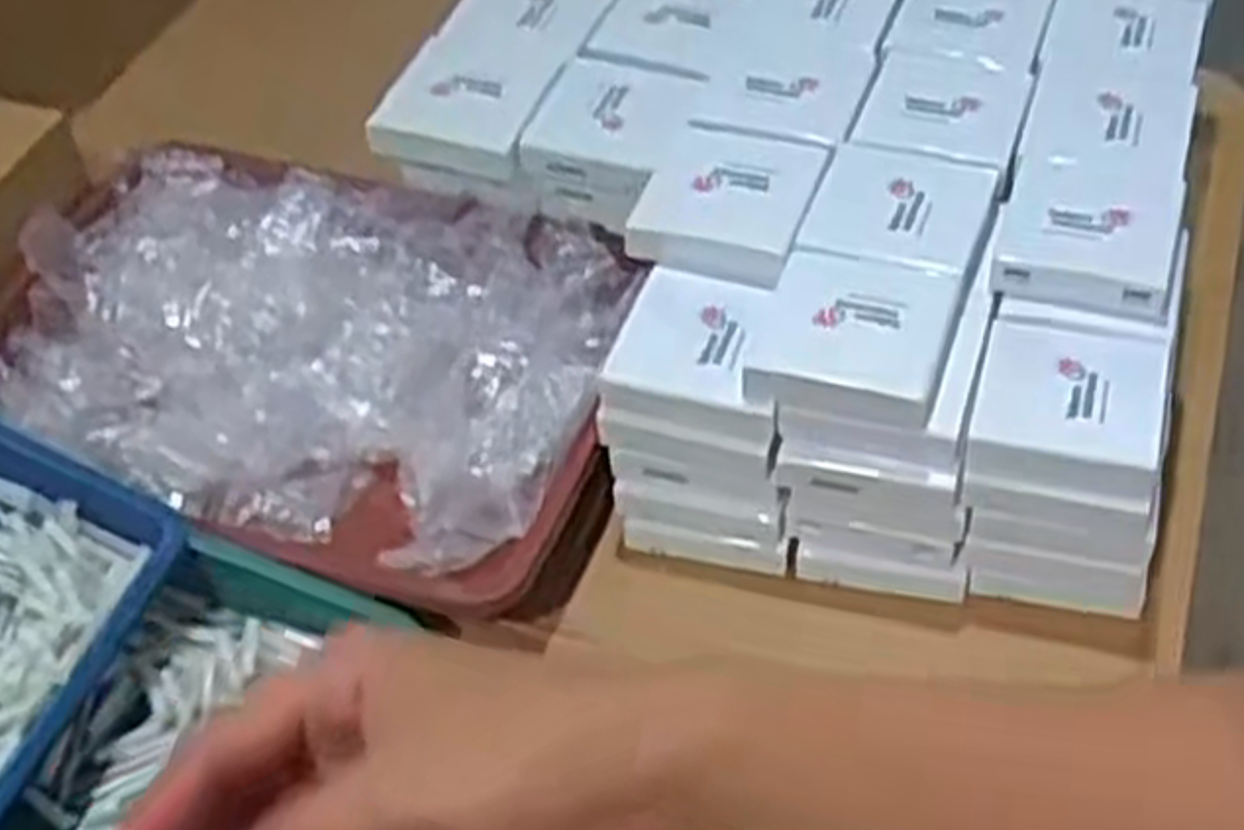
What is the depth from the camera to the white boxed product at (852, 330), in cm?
67.9
